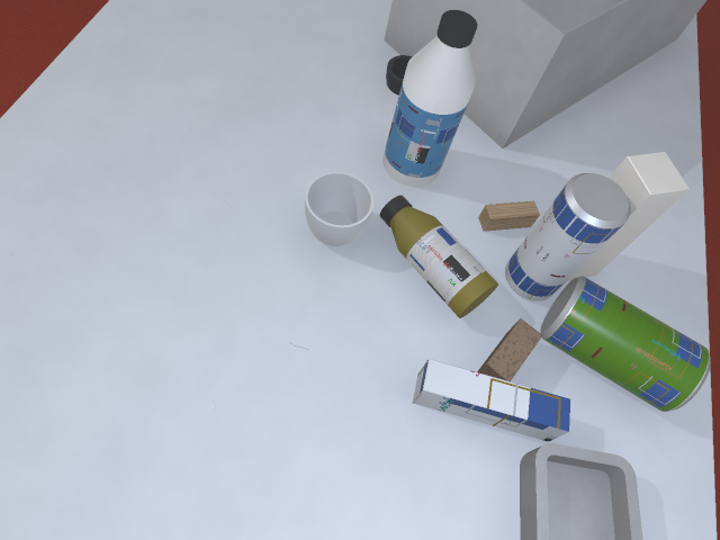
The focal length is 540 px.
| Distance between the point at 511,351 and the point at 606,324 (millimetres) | 80 millimeters |
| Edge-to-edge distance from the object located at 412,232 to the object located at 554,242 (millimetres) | 26 millimeters |
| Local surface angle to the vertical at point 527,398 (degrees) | 90° |
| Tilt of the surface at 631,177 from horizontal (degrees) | 89° |
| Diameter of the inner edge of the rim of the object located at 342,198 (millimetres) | 57 millimeters |
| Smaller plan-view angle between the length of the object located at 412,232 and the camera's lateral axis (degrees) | 51° |
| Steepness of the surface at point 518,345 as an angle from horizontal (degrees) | 0° |
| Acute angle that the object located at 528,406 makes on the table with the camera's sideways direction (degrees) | 14° |
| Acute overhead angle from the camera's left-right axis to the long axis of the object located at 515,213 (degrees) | 11° |
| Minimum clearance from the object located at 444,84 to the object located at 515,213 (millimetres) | 62 millimeters |
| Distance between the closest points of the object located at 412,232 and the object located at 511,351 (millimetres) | 35 millimeters |
